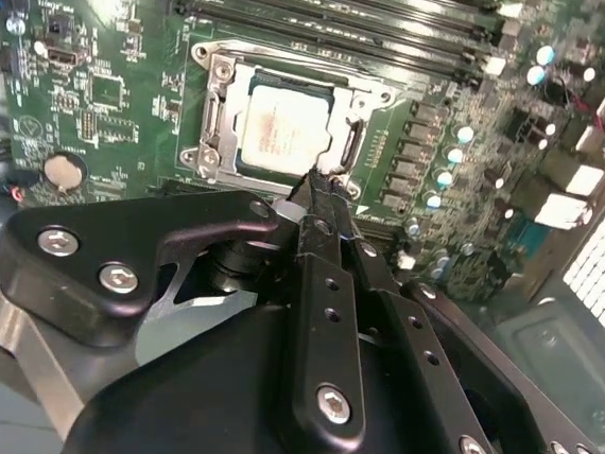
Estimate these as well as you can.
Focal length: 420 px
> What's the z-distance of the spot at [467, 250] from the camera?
26.4 cm
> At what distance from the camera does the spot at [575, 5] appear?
19.5 cm
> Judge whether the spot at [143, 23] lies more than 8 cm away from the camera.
yes
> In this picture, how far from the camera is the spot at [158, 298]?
9.0 cm
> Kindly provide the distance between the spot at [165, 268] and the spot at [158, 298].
0.7 cm
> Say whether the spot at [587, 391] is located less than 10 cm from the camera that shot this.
no
